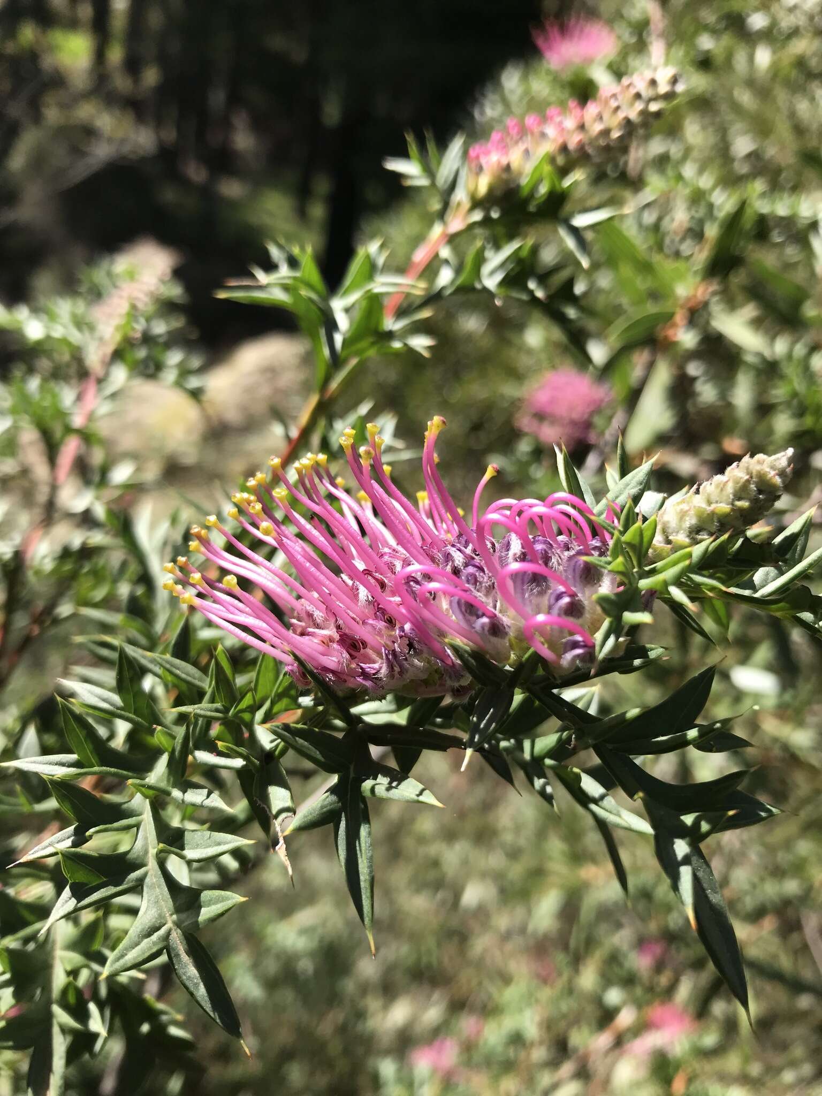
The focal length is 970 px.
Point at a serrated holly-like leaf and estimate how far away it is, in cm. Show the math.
Position in the image: (356, 849)
Endpoints: (345, 774), (372, 951)
Size in the image = sqrt((372 - 345)^2 + (951 - 774)^2) = 179 px
Physical size: about 2.8 cm
Depth = focal length * physical size / size in the image = 970 * 2.8 / 179 = 15.2 cm
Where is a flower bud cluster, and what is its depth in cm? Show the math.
Position in the image: (570, 134)
Endpoints: (467, 180), (679, 83)
Size in the image = sqrt((679 - 467)^2 + (180 - 83)^2) = 233 px
Physical size: about 5.3 cm
Depth = focal length * physical size / size in the image = 970 * 5.3 / 233 = 22.1 cm
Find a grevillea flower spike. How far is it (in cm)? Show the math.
Position in the image: (395, 575)
Endpoints: (168, 564), (611, 584)
Size in the image = sqrt((611 - 168)^2 + (584 - 564)^2) = 443 px
Physical size: about 7.4 cm
Depth = focal length * physical size / size in the image = 970 * 7.4 / 443 = 16.2 cm
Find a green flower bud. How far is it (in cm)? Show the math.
Position in the image: (722, 503)
Endpoints: (649, 552), (792, 455)
Size in the image = sqrt((792 - 649)^2 + (552 - 455)^2) = 173 px
Physical size: about 2.5 cm
Depth = focal length * physical size / size in the image = 970 * 2.5 / 173 = 14.0 cm
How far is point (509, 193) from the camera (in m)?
0.227
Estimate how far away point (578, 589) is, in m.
0.151
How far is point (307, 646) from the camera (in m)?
0.159
